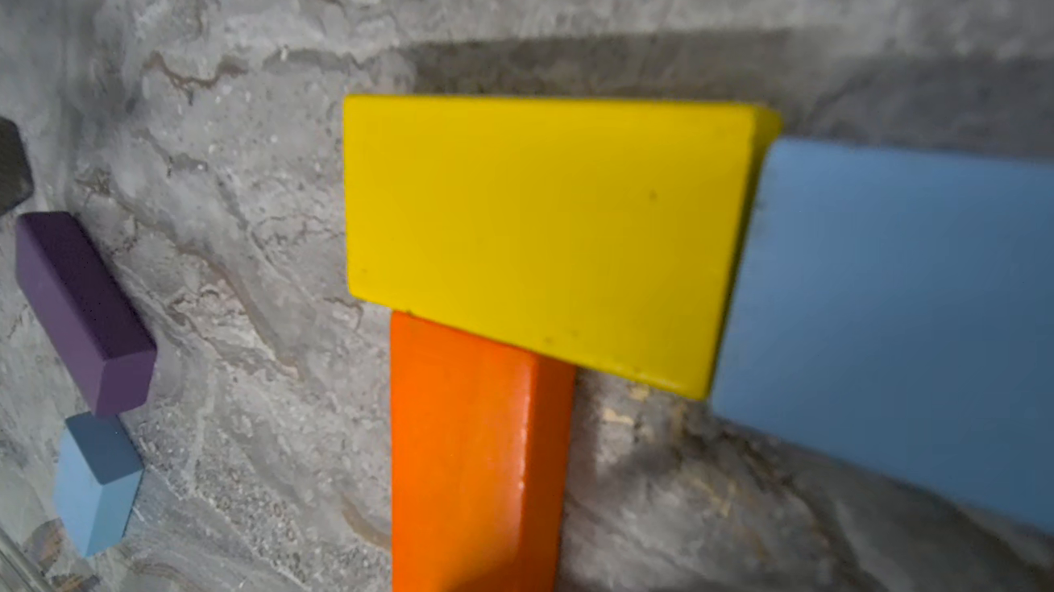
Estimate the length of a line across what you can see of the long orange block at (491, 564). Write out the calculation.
Real span ~ 3.2 cm
Opposite edges: (392, 564), (557, 564)
Span in pixels = 557 - 392 = 165 px
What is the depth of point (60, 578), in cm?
31.4
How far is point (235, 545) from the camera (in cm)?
17.1
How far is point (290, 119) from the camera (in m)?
0.113
